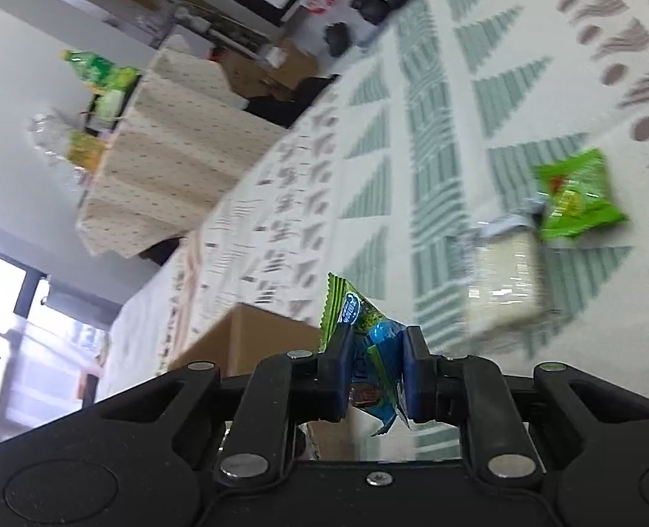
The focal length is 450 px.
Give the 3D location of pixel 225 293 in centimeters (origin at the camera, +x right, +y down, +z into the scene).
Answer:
(-14.0, 4.4, 63.8)

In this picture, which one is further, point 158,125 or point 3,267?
point 3,267

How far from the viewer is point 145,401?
0.08 m

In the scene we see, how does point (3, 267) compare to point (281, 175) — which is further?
point (3, 267)

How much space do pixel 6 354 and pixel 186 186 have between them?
91.03 inches

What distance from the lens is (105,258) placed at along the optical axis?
175.4cm

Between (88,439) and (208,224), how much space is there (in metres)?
0.79

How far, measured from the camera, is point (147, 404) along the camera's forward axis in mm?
82

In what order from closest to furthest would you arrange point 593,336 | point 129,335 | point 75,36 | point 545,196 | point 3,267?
point 593,336, point 545,196, point 129,335, point 75,36, point 3,267

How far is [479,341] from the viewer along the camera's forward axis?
9.35 inches

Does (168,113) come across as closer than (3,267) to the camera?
Yes

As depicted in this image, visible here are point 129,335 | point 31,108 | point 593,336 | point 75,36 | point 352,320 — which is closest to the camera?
point 352,320

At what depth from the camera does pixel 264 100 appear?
1.58m

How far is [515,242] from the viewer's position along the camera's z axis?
224mm

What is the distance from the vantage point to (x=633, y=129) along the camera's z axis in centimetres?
19.6

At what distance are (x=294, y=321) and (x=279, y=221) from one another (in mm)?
279

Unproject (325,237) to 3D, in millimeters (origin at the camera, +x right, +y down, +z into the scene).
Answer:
(1, -25, 449)

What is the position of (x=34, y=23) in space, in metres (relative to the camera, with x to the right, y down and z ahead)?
(-1.194, -0.900, 1.353)

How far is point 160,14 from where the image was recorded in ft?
8.88

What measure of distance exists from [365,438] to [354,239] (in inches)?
7.02

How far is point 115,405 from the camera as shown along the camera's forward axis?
77 mm

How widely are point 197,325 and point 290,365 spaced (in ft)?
2.12

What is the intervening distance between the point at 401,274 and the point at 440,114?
0.14 metres
